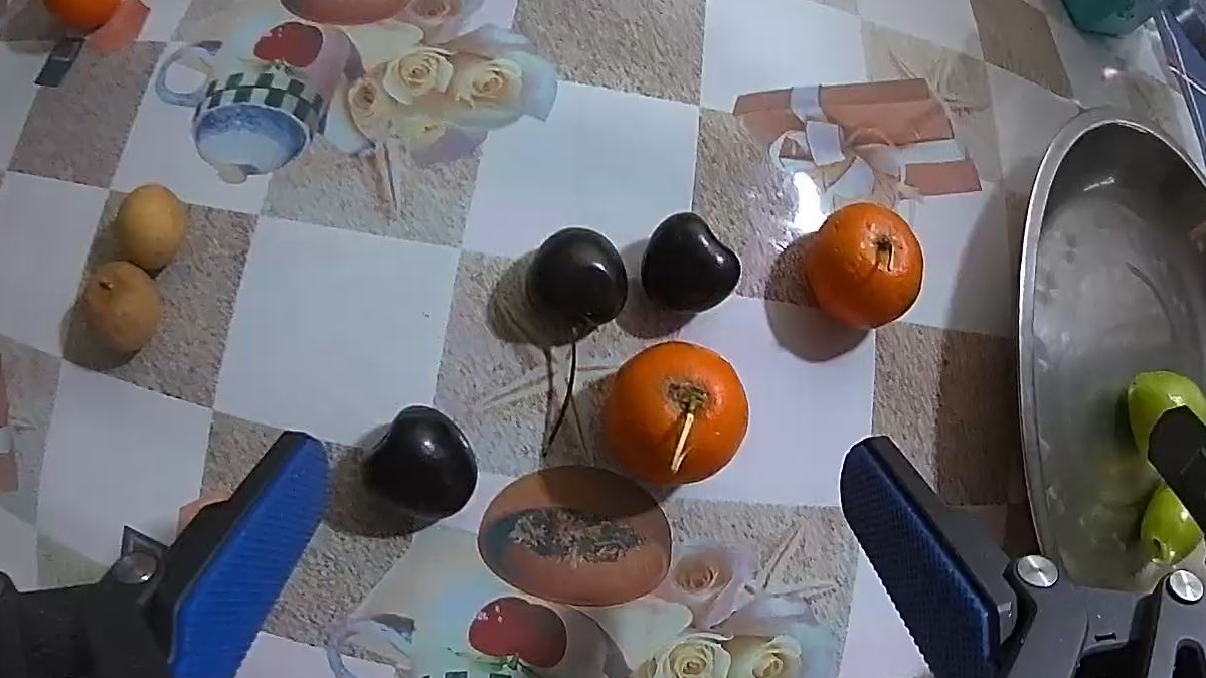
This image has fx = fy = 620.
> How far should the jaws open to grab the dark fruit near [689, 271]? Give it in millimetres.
~26 millimetres
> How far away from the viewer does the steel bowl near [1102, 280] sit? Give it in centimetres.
~20.1 centimetres
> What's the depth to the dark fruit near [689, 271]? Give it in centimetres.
~16.3 centimetres
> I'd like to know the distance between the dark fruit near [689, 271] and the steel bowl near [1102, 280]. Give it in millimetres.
~206 millimetres
